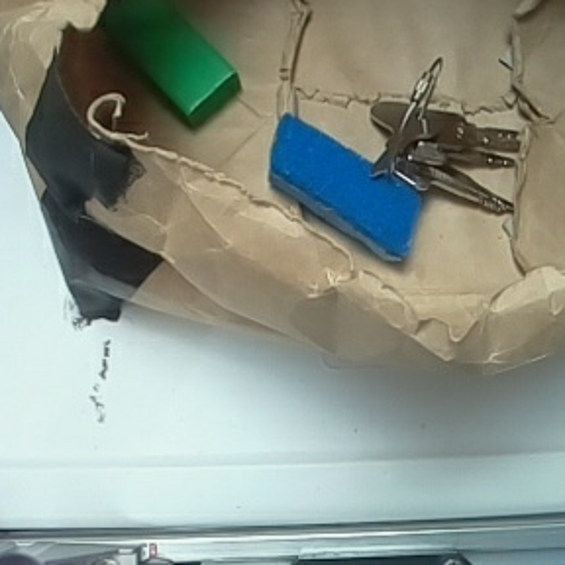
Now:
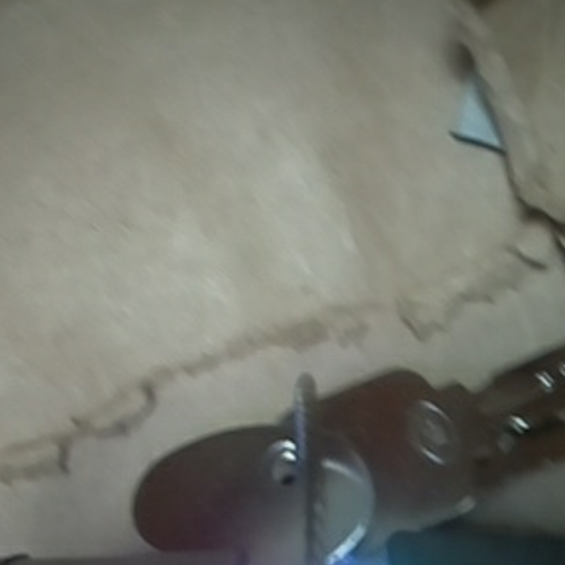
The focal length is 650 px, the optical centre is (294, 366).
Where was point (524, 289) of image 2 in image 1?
[502, 112]
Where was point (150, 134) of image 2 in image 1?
[409, 24]
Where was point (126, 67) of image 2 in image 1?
[410, 2]
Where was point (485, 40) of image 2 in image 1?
[521, 34]
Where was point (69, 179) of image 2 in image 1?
[381, 27]
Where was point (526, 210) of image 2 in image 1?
[513, 89]
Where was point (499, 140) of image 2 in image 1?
[513, 65]
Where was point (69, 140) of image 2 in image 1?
[385, 16]
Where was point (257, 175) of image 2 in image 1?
[436, 48]
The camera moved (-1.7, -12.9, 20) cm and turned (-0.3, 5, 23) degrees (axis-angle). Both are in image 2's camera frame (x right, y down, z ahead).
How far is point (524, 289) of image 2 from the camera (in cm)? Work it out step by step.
Same point in image 1: (502, 112)
Lens distortion: small
Without the rotation = (502, 112) rotated by (0.3, -5, -23) degrees = (329, 63)
Shift in y = 63 − 289 = -226 px
Pixels from centre = 63 − 366 = -303 px
Depth = (focal length × move down − pixels from centre × move ahead) ÷ shift = (650 × (-12.9) − (-303) × 20) ÷ (-226) = (-8385 − (-6060)) ÷ (-226) = -2325 ÷ (-226) = 10.3 cm
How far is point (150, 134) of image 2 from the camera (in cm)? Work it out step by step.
Same point in image 1: (409, 24)
Lens distortion: too large to triangulate
Depth ≈ 9.4 cm
